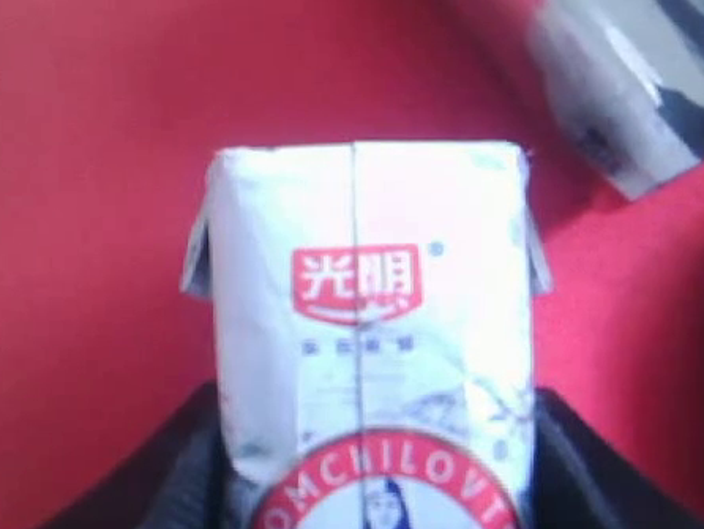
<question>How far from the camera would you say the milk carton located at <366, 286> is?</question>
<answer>Roughly 0.092 m.</answer>
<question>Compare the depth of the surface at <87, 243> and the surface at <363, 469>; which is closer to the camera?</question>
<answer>The surface at <363, 469>.</answer>
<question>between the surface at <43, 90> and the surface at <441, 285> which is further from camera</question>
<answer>The surface at <43, 90>.</answer>
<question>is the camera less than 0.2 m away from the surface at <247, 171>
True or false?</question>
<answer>True.</answer>
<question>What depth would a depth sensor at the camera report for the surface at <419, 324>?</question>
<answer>Roughly 0.091 m.</answer>
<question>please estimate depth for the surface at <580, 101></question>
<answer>Roughly 0.119 m.</answer>
